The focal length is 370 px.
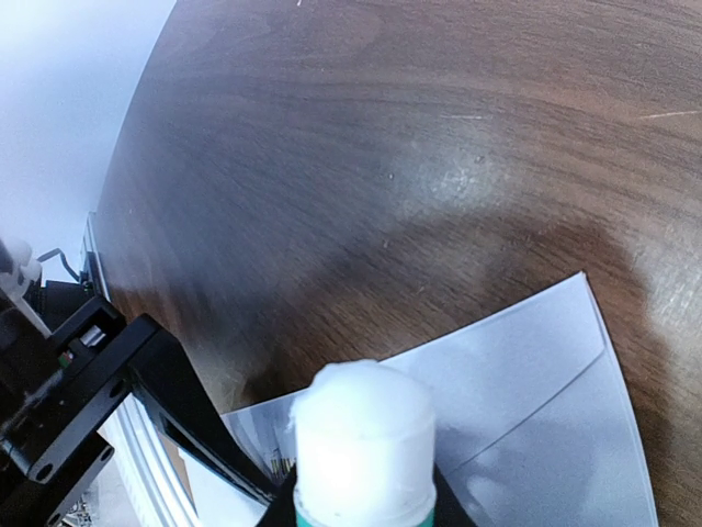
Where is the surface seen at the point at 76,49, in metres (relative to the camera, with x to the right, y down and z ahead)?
(-0.377, -0.284, 0.345)

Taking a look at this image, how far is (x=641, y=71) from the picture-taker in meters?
0.066

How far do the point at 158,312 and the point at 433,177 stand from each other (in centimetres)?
20.5

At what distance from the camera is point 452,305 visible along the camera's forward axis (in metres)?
0.095

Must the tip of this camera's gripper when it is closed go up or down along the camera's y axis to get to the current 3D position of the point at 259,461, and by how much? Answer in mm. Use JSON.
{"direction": "down", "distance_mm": 30}

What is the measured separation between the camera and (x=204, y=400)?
0.368 feet

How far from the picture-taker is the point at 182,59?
0.281 metres

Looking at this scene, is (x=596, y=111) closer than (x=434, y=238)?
Yes

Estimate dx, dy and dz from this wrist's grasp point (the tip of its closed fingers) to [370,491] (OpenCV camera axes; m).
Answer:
(0.000, -0.024, -0.048)

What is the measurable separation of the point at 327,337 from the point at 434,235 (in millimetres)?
50

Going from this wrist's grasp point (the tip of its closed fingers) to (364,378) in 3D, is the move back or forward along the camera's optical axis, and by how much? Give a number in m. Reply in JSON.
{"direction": "back", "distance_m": 0.045}

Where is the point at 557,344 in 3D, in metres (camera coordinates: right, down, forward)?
(0.047, 0.019, 0.076)

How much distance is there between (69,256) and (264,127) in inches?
22.06

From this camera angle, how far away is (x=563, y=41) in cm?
8.0

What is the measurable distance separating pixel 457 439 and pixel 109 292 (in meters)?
0.381

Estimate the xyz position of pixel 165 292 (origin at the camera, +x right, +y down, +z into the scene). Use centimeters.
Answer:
(-12.4, 2.0, 21.9)

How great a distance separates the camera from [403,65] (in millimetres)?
116

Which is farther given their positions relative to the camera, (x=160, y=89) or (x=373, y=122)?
(x=160, y=89)

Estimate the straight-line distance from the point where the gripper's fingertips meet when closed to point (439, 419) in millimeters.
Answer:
24

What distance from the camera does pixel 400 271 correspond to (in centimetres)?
10.7

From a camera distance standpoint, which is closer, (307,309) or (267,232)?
(307,309)

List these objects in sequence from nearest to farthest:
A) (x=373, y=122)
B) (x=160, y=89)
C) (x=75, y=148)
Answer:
1. (x=373, y=122)
2. (x=160, y=89)
3. (x=75, y=148)

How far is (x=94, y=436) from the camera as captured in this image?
0.115m

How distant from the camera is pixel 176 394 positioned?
0.106 metres

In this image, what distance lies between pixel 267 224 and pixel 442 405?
0.101 m

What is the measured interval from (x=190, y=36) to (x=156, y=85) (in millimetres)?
77

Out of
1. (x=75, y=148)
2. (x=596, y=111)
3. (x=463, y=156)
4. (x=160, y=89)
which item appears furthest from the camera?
(x=75, y=148)
